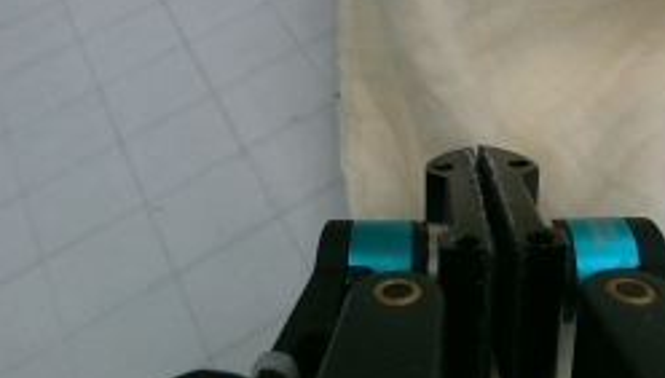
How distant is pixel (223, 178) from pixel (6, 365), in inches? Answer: Around 2.1 inches.
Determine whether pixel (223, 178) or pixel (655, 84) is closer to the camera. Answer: Pixel (655, 84).
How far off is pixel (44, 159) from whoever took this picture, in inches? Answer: Around 5.7 inches.
